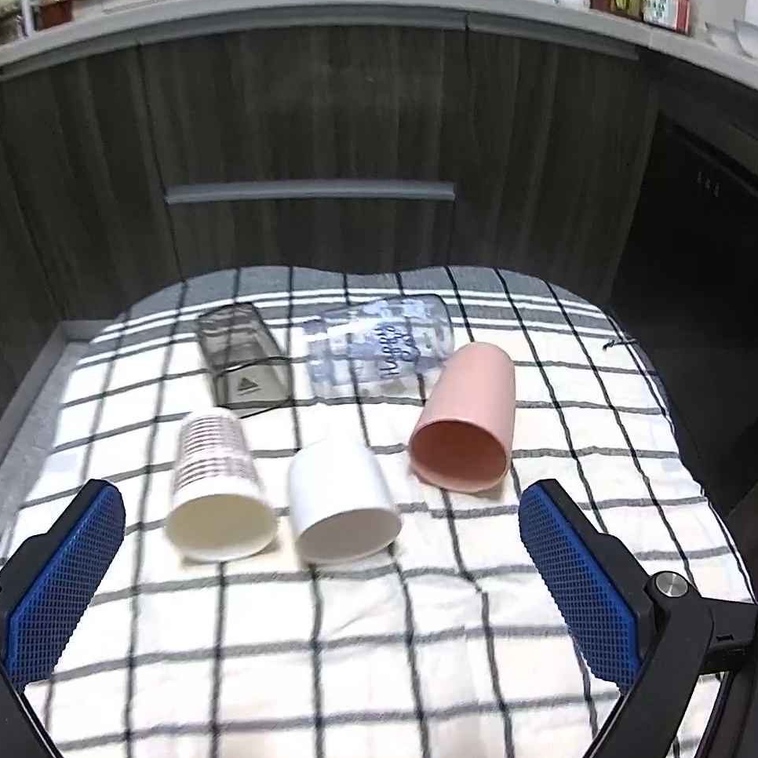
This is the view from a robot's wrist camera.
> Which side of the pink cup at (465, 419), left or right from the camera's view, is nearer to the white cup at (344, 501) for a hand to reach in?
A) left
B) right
A) left
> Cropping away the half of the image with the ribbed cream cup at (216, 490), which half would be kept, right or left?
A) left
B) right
B) right
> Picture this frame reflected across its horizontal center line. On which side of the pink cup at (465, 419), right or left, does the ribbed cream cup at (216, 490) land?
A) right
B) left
B) left
